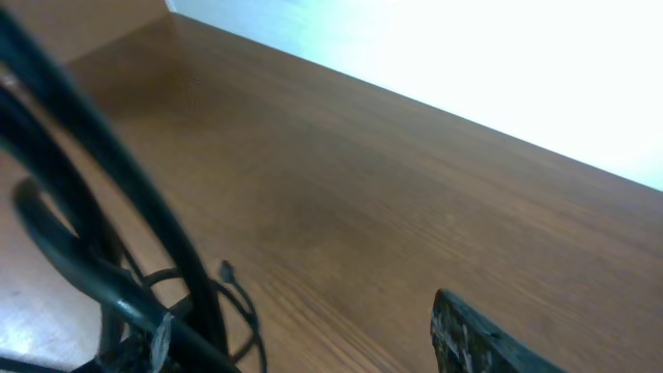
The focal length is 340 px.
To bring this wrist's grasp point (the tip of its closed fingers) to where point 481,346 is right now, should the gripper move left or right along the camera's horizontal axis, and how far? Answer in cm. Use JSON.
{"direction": "right", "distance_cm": 3.0}

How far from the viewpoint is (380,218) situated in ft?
1.486

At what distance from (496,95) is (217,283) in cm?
47.5

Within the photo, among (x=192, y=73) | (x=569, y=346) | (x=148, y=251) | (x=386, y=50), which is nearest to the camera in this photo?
(x=569, y=346)

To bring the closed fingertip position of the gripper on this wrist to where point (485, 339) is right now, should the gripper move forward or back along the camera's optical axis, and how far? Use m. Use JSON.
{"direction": "back", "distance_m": 0.029}

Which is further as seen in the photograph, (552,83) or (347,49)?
(347,49)

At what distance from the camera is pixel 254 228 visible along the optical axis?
1.494 ft

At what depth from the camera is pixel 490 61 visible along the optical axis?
47.8 centimetres

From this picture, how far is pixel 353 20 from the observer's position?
0.581 metres

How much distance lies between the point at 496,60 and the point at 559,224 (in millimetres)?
238

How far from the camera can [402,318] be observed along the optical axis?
14.44 inches

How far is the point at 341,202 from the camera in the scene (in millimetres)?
474

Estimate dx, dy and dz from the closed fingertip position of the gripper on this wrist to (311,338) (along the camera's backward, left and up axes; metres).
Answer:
(-0.266, 0.019, -0.130)

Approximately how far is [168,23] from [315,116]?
0.591 metres

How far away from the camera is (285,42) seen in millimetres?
730

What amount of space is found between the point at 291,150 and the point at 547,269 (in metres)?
0.386

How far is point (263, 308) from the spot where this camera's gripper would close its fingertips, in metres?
0.318

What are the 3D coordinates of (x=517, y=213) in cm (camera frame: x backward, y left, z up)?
(-44.1, -24.8, -3.8)

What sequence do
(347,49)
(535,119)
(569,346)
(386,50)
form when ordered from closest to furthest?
(569,346) < (535,119) < (386,50) < (347,49)

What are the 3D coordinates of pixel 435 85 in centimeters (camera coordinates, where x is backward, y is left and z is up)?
(-56.3, -17.9, 16.7)

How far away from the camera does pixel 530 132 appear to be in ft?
1.670

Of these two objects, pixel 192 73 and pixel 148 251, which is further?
pixel 192 73

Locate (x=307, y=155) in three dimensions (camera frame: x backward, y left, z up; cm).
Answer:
(-53.9, 3.5, 4.6)

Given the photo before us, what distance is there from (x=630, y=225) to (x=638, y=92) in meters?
0.162

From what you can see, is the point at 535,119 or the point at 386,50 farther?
the point at 386,50

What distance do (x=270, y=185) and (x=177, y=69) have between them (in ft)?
1.395

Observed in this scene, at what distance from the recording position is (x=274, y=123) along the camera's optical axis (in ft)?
1.949
